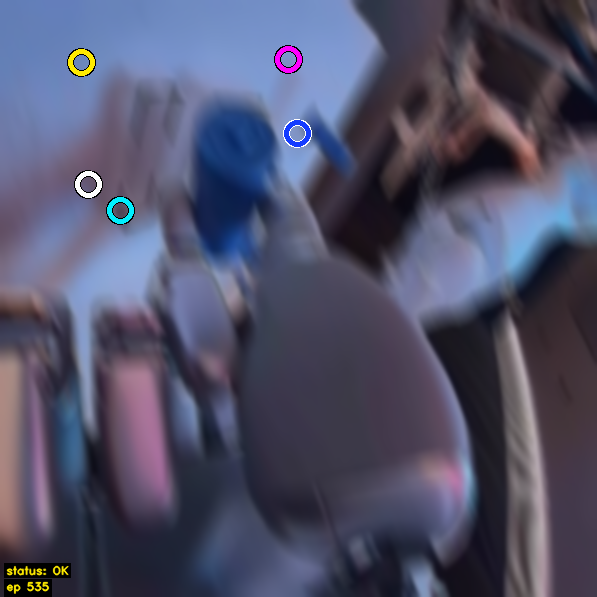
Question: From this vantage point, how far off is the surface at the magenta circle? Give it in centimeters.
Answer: 15.7cm

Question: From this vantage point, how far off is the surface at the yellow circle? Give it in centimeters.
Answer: 6.5cm

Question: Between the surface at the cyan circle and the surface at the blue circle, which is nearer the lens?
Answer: The surface at the cyan circle

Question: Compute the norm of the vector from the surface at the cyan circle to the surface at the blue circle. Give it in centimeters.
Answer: 15.8cm

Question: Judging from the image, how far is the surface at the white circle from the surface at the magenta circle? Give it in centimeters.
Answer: 13.0cm

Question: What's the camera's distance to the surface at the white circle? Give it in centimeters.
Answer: 9.7cm

